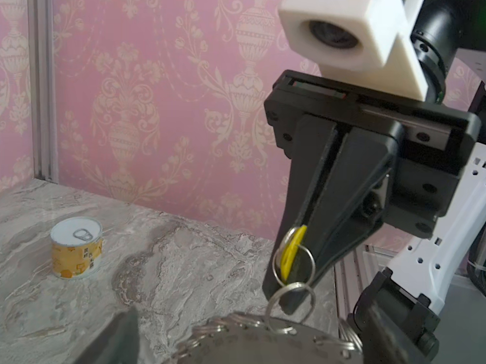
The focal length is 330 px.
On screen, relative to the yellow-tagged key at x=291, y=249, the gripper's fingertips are lower.
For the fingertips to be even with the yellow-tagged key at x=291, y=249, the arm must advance 0.042 m.
